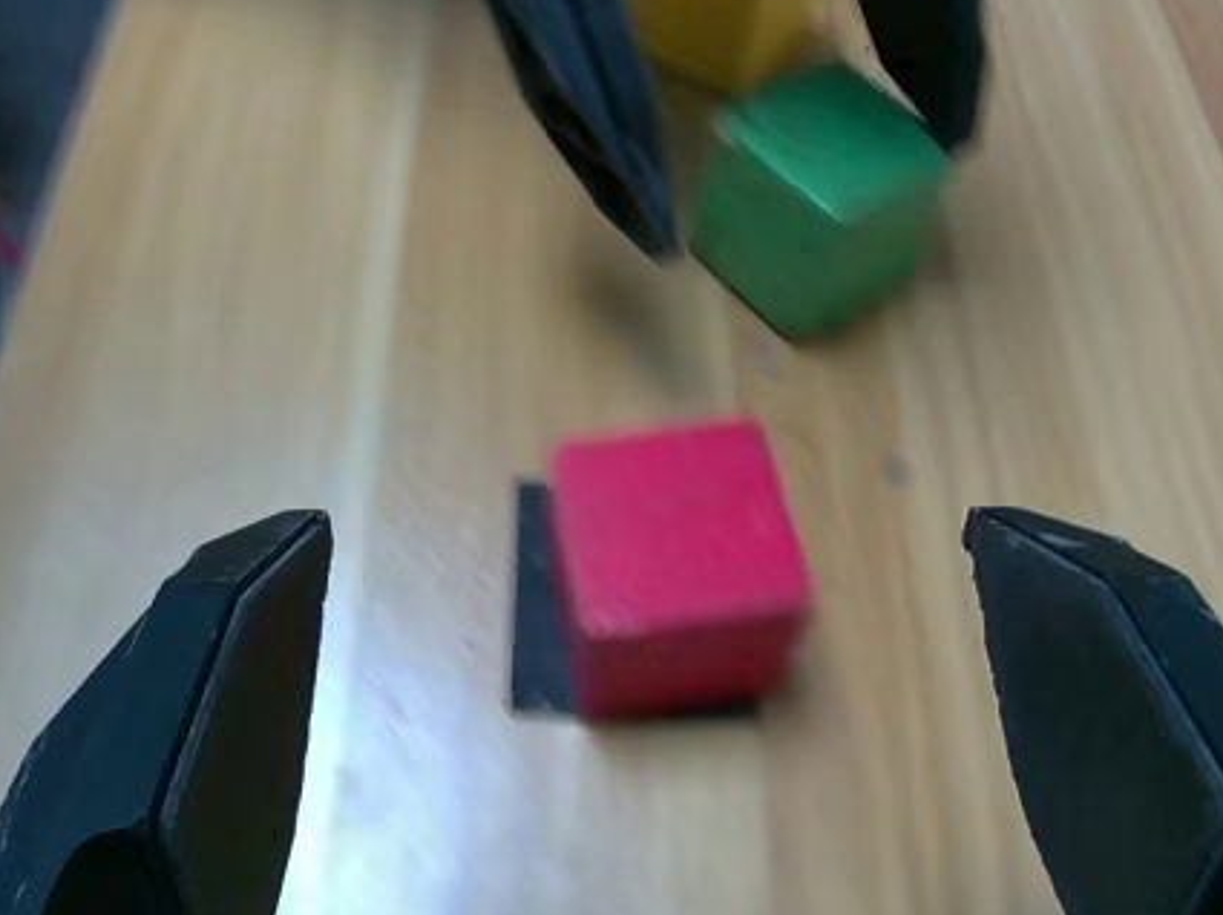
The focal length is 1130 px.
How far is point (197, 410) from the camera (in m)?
0.26
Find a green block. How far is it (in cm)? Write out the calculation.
Location: (824, 174)
Edges: (728, 284), (905, 107)
Size in the image = √((905 - 728)² + (284 - 107)²) = 250 px
True size ≈ 5.6 cm
Distance from the camera = focal length · true size / size in the image = 1130 · 5.6 / 250 = 25.3 cm
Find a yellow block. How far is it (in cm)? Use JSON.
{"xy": [723, 1], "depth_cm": 30.3}
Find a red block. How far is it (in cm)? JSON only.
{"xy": [683, 571], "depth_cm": 19.6}
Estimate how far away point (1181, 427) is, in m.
0.26
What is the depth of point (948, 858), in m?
0.20
